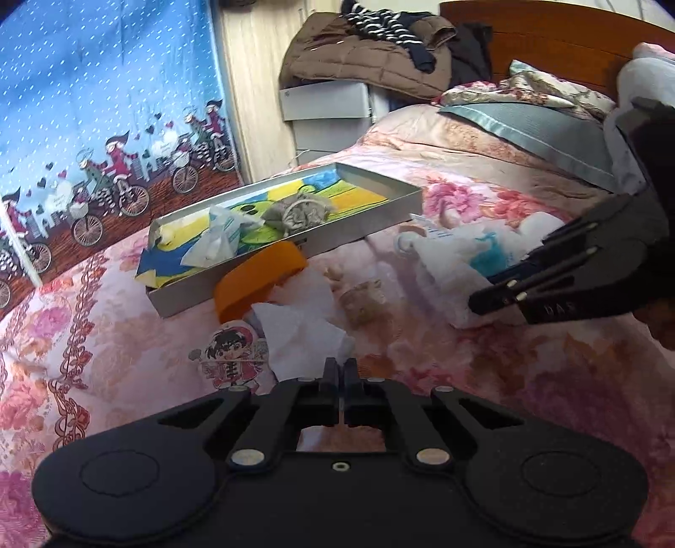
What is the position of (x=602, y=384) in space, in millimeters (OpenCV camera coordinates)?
(195, 71, 167)

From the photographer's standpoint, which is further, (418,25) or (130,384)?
(418,25)

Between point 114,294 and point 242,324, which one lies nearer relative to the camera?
point 242,324

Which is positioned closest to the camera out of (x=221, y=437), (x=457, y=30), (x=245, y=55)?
(x=221, y=437)

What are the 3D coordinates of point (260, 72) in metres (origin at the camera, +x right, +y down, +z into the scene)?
(-0.326, -0.874, 1.020)

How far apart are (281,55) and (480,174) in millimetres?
1066

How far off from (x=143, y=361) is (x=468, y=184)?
0.526 meters

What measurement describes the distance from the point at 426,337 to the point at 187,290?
0.760 feet

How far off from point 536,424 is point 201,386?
0.218 m

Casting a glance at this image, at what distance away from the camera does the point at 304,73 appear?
867mm

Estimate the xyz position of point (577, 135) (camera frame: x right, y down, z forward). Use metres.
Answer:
(0.545, -0.356, 0.511)

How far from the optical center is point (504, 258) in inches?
10.23

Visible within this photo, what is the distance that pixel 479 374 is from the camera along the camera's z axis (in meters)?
0.199

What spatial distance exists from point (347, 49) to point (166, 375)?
1013 millimetres

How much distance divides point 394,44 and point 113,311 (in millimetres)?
1015

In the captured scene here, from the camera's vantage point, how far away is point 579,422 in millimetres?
151

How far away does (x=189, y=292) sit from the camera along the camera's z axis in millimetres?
296

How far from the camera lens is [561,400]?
6.61 inches

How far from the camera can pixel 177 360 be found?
0.239 metres

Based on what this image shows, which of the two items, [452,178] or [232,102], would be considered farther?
[232,102]

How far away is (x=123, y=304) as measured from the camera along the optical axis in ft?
1.029

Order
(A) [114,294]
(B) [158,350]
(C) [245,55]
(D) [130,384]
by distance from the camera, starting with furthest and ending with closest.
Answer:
1. (C) [245,55]
2. (A) [114,294]
3. (B) [158,350]
4. (D) [130,384]

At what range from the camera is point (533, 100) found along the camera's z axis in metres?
0.581
